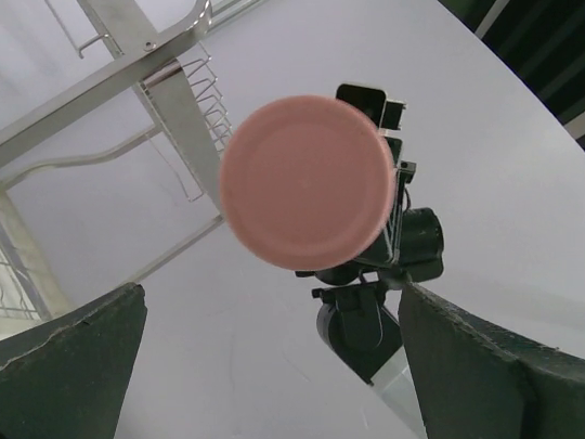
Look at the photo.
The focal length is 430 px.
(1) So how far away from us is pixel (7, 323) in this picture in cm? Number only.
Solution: 47.8
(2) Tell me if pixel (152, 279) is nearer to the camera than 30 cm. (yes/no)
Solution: No.
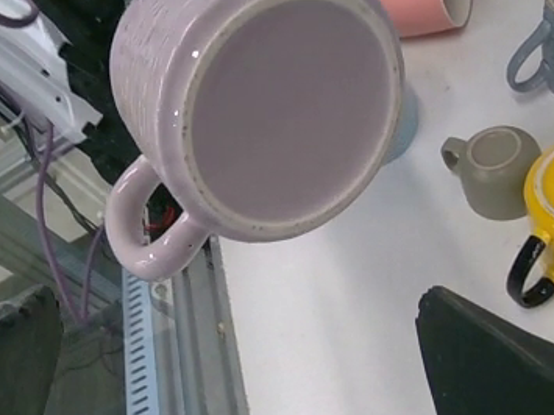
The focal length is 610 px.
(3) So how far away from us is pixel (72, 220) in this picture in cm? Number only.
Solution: 100.3
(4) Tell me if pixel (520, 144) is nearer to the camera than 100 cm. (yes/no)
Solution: Yes.
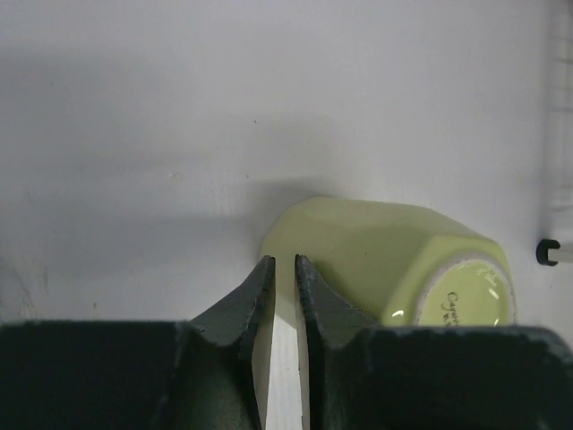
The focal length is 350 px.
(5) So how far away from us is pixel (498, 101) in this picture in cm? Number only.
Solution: 26.9
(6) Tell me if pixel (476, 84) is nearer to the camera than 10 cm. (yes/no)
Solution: No.
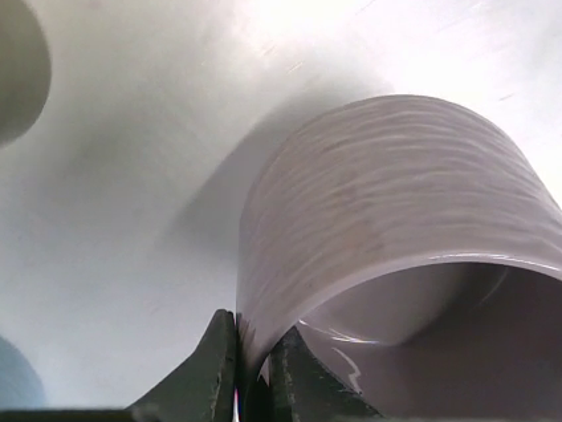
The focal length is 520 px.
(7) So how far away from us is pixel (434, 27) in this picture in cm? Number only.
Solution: 21.5
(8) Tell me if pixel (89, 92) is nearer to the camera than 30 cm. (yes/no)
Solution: Yes.
